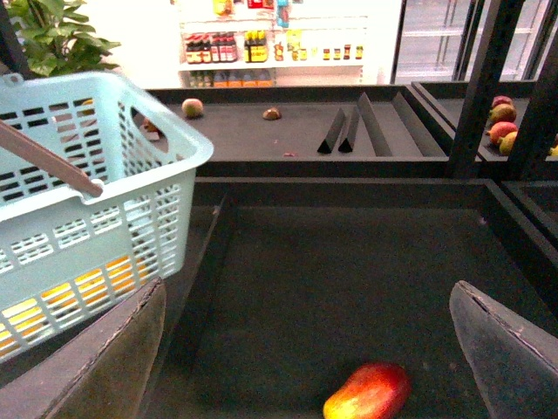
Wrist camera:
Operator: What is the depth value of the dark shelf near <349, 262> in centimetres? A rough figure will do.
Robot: That's 69 centimeters.
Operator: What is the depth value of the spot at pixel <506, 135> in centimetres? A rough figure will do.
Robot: That's 104 centimeters.
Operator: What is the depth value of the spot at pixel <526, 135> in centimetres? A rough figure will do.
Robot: That's 77 centimeters.
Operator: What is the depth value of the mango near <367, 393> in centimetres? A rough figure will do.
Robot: That's 42 centimeters.
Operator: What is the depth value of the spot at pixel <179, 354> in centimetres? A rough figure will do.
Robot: That's 48 centimeters.
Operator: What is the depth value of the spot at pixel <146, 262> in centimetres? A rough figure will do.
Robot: That's 44 centimeters.
